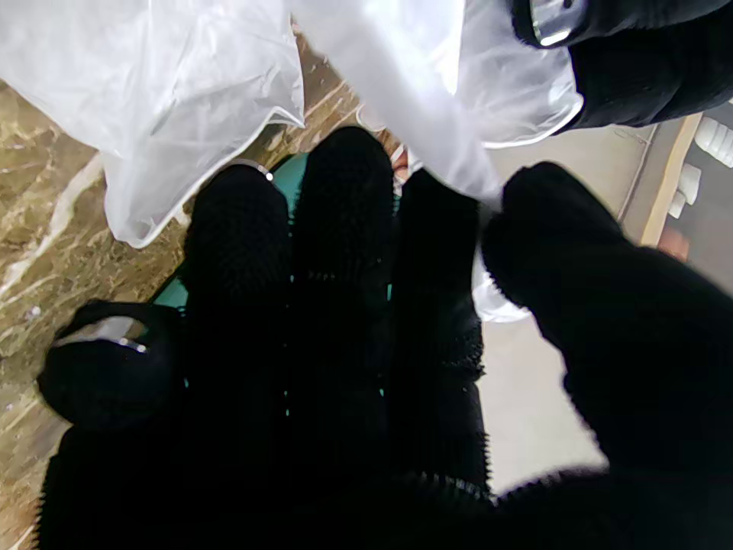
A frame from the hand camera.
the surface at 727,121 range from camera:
38.4 in
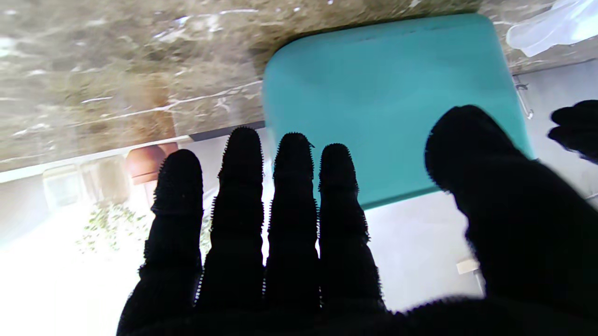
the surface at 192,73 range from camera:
9.2 in
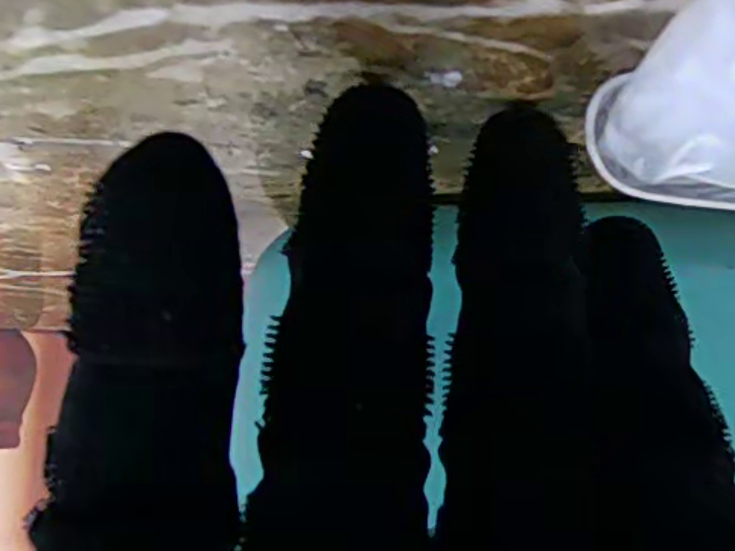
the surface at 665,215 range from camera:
7.2 in
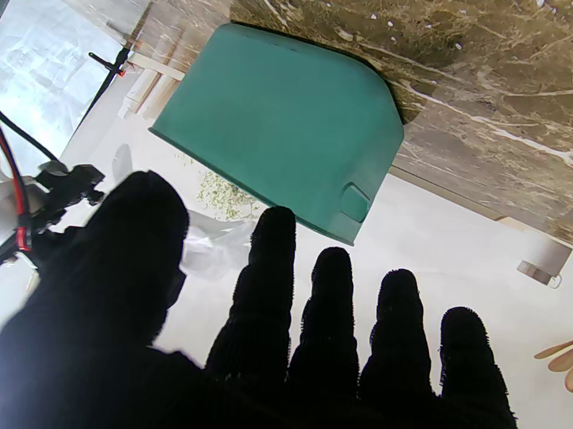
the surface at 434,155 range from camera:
15.5 in
